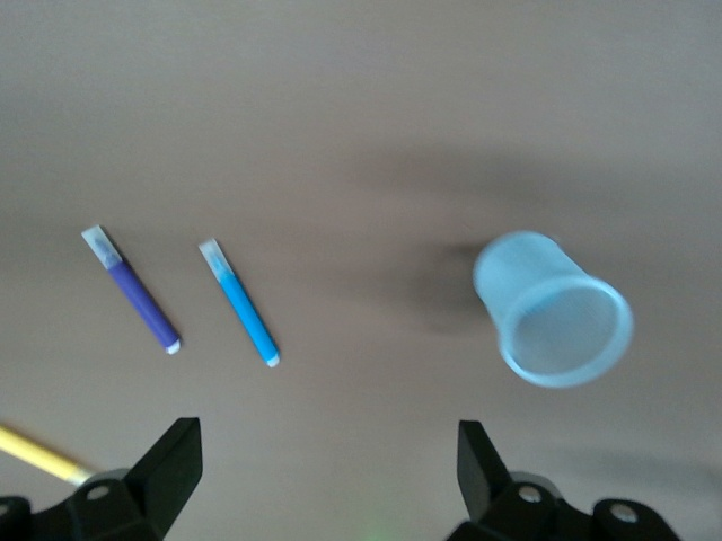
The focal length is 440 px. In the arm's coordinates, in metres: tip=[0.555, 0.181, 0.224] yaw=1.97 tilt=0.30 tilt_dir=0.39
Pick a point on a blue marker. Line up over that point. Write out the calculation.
Blue marker: pixel (229, 282)
Where the gripper would land: (348, 234)
Error right in the picture ≈ -0.105 m
Error up in the picture ≈ -0.040 m
Picture right, in the arm's axes = (cos(yaw), sin(yaw)) = (cos(1.97), sin(1.97)) = (-0.389, 0.921)
Picture up, in the arm's axes = (-sin(yaw), cos(yaw)) = (-0.921, -0.389)
Move = error right × picture right + error up × picture up = -0.105 × (-0.389, 0.921) + (-0.040) × (-0.921, -0.389) = (0.078, -0.081) m
Target = tip + move = (0.555, 0.181) + (0.078, -0.081) = (0.633, 0.100) m
Distance to move = √(0.078² + (-0.081)²) = 0.112 m
Lined up before the move (within 0.02 m)? 0.112 ≥ 0.02, so no
